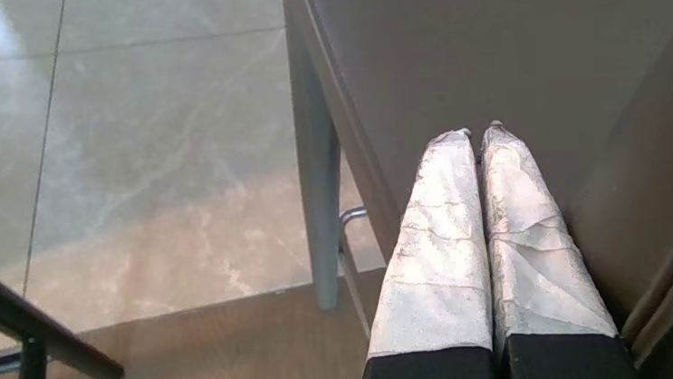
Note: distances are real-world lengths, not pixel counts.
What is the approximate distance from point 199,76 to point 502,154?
115.1cm

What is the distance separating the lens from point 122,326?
87.2cm

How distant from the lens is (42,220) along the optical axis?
99.0 cm

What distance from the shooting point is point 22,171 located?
1058 mm

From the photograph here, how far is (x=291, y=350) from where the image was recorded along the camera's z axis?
0.84 m

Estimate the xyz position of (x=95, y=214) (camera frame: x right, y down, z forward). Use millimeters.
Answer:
(-375, 38, 994)

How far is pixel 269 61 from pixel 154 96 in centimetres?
23.1

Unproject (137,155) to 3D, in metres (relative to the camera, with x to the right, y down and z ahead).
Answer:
(-0.338, -0.060, 1.074)

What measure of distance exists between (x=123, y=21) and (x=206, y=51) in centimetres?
21.3

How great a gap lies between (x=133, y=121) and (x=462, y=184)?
3.608 feet

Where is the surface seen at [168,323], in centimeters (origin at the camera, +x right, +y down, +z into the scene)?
(-23.2, 18.7, 87.3)

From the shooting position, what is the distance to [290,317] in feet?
2.86

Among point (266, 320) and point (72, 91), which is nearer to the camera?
point (266, 320)

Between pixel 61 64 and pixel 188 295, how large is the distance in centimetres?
61.2

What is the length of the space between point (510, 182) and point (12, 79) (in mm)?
1291

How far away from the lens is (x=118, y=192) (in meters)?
1.02

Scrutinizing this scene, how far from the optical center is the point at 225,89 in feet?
3.86

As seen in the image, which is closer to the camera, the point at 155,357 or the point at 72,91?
the point at 155,357

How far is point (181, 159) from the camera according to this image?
1065 mm

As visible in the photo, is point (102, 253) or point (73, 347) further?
point (102, 253)

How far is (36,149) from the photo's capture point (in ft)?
3.58
